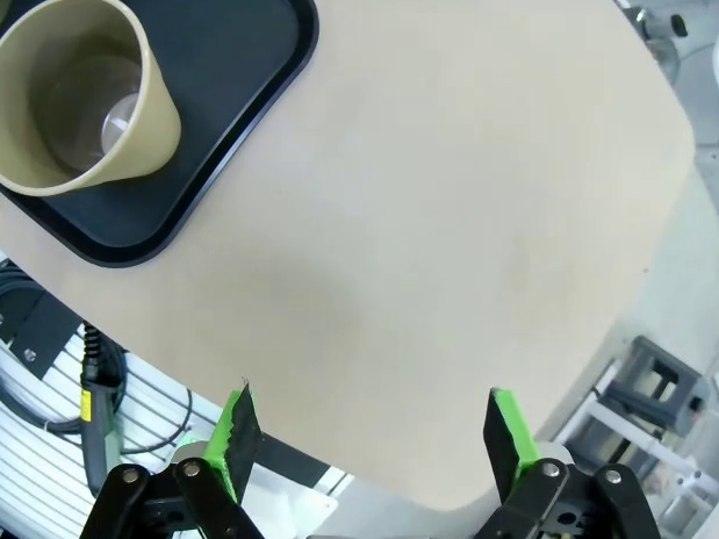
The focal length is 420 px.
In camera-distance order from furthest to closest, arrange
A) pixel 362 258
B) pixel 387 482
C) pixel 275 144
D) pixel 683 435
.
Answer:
pixel 683 435 → pixel 387 482 → pixel 362 258 → pixel 275 144

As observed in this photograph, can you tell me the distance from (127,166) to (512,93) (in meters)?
0.320

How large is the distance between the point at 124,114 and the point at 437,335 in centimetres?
31.6

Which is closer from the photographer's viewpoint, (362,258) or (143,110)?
(143,110)

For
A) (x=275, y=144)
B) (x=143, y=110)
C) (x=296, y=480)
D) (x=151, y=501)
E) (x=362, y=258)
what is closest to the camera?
(x=151, y=501)

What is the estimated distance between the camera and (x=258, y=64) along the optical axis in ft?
0.926

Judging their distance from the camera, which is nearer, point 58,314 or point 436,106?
point 436,106

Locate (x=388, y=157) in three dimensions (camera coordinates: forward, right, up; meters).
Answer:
(0.328, 0.023, 0.089)

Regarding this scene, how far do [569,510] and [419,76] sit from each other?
1.063 ft

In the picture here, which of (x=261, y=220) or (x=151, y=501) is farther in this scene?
(x=261, y=220)

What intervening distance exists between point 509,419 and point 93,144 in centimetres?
31.6

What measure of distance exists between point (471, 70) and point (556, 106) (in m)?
0.100

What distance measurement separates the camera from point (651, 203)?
0.414 m

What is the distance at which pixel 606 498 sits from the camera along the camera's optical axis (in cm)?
7.4

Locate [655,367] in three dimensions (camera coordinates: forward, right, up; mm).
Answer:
(1622, 1409, -456)

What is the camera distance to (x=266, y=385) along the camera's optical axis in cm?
33.7

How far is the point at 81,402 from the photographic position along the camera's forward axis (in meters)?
0.394

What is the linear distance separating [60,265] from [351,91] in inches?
10.49

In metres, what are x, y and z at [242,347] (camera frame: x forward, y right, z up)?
(0.327, -0.095, -0.063)

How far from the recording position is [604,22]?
0.358 meters

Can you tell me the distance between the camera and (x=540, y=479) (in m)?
0.083

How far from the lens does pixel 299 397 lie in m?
0.347

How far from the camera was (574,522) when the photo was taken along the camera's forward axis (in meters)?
0.080
